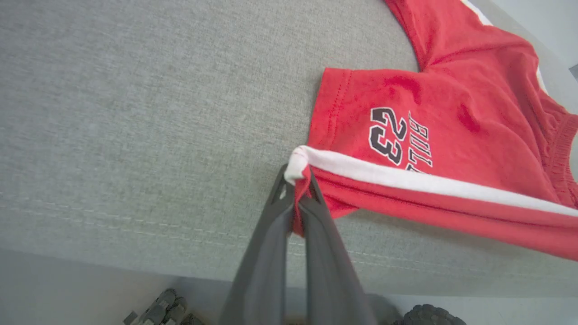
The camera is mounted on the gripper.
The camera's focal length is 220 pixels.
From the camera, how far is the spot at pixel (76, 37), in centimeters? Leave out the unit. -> 12.3
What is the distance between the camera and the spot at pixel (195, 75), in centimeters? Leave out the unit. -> 14.0
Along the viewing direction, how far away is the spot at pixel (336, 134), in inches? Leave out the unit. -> 6.0
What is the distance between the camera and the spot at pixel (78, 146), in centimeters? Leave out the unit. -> 11.9
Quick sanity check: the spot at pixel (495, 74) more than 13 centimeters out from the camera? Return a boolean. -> true
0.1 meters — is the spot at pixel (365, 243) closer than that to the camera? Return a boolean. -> false
